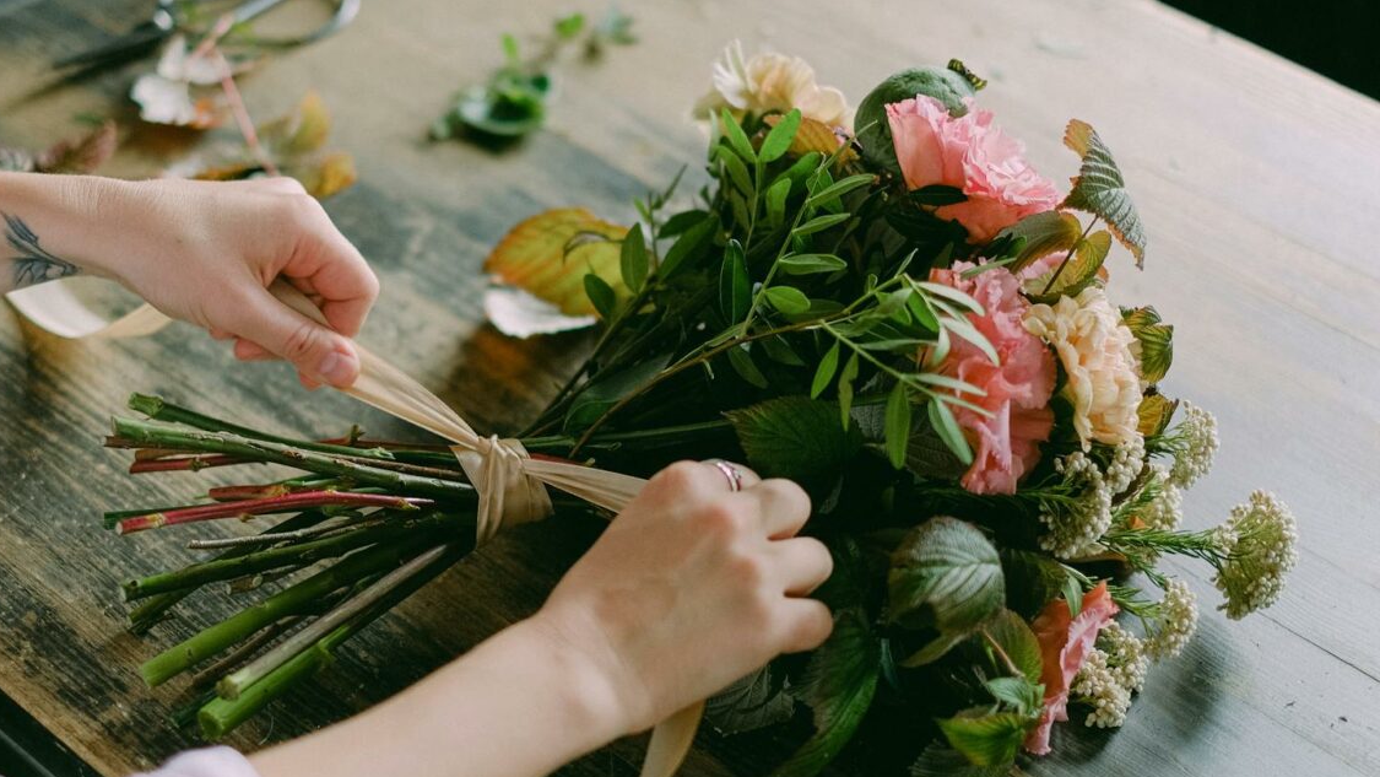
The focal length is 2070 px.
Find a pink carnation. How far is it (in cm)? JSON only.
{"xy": [1001, 382], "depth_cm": 72.9}
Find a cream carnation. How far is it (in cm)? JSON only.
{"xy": [770, 87], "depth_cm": 87.7}
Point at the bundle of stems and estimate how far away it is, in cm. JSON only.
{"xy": [307, 544], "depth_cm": 82.6}
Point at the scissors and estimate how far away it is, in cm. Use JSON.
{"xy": [228, 4], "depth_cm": 115.2}
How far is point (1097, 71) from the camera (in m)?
1.144
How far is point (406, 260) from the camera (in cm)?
99.5
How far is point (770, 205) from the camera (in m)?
0.817
